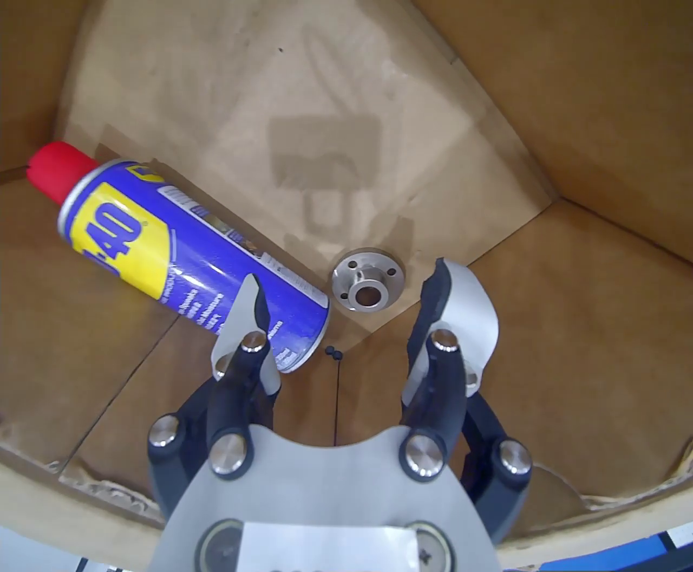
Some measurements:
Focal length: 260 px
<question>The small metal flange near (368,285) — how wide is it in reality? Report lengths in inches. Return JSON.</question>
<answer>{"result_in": 2.2}</answer>
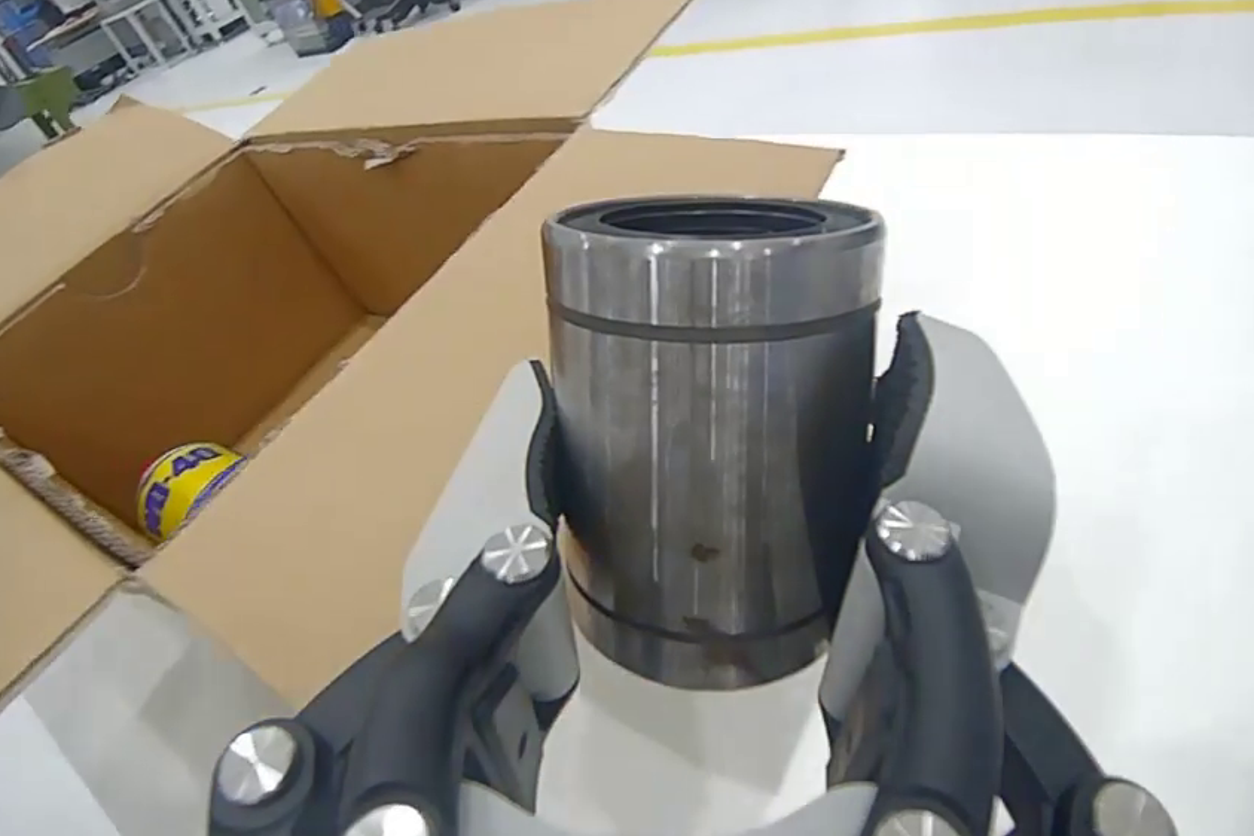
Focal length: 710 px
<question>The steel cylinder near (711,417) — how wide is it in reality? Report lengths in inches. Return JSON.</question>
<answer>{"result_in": 1.9}</answer>
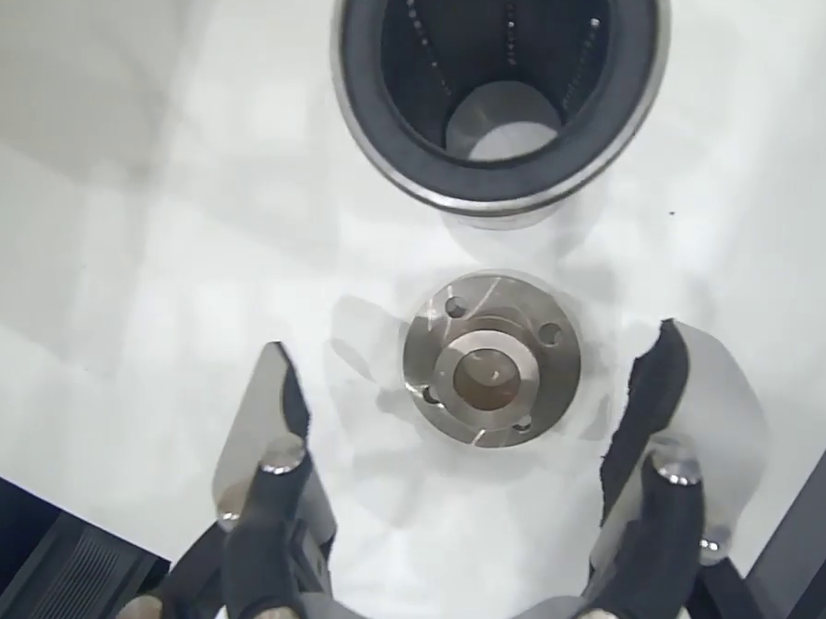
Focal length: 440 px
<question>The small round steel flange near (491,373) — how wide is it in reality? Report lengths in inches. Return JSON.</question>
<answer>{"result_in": 2.2}</answer>
